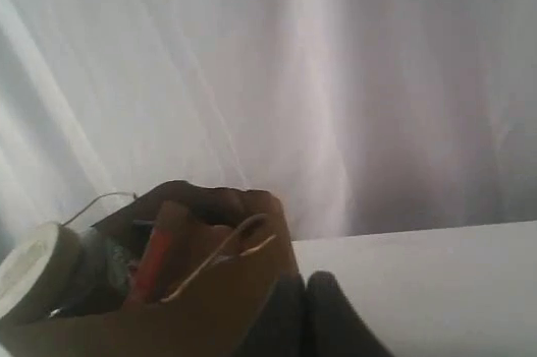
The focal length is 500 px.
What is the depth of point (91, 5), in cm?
87.2
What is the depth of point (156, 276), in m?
0.415
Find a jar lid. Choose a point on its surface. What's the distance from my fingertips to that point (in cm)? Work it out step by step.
Where the fingertips would meet: at (302, 317), depth ≈ 12.0 cm
Jar lid: at (33, 277), depth ≈ 39.3 cm
Forward = object depth - fingertip depth = 39.3 - 12.0 = 27.3 cm
Right of the fingertips ≈ -20.5 cm
Down from the fingertips ≈ 4.4 cm
Distance = √(forward² + right² + down²) = √(27.3² + (-20.5)² + 4.4²) = 34.4 cm
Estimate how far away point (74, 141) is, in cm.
107.6
